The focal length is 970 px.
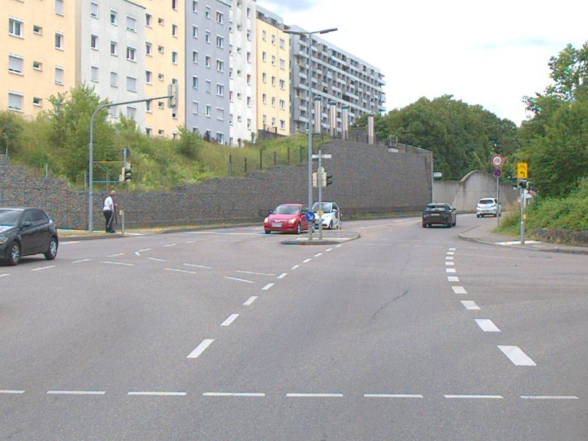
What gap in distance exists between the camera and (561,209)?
42849 mm

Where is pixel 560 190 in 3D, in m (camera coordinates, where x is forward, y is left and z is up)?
(45.39, -12.51, 1.36)

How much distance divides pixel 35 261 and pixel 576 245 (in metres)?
22.3

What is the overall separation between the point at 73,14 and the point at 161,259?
54.9m

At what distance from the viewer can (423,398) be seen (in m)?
8.44

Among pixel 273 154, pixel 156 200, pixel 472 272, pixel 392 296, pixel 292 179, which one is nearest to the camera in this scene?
pixel 392 296

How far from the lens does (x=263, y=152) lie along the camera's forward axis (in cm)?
7443

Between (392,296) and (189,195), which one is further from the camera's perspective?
(189,195)

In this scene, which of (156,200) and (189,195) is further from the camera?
(189,195)

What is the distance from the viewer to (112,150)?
52651 millimetres

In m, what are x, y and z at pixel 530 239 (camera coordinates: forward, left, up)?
(42.89, -10.49, -0.80)

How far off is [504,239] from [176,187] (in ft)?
69.4

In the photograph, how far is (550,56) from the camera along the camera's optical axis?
54.8m

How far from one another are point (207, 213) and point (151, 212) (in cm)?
671

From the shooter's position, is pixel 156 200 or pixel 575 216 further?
pixel 156 200

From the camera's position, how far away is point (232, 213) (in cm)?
6151

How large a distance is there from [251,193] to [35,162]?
18.3 meters

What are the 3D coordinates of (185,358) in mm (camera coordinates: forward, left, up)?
(10516, 1173, -1427)

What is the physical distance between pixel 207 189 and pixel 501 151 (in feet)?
62.3

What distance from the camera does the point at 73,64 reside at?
78927 mm

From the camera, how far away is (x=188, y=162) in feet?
207

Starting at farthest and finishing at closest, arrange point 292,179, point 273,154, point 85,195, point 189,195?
point 273,154, point 292,179, point 189,195, point 85,195

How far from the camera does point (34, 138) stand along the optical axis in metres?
49.7
